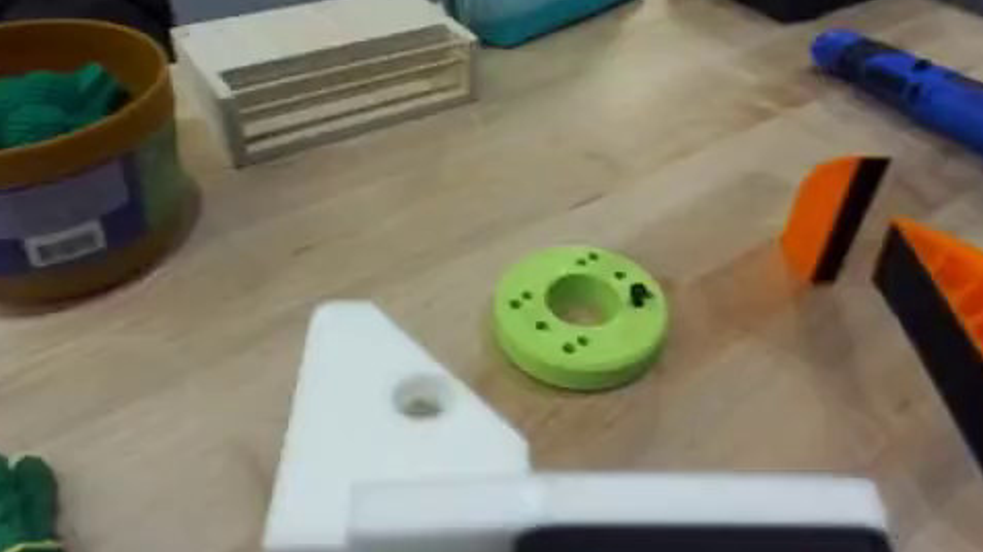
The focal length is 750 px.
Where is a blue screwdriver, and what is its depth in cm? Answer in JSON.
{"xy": [938, 95], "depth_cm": 55.8}
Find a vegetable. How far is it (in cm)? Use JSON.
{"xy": [3, 505], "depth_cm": 27.3}
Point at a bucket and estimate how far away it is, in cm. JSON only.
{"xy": [19, 163], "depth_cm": 32.2}
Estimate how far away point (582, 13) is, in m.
0.692
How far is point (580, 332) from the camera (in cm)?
36.3
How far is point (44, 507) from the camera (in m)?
0.284
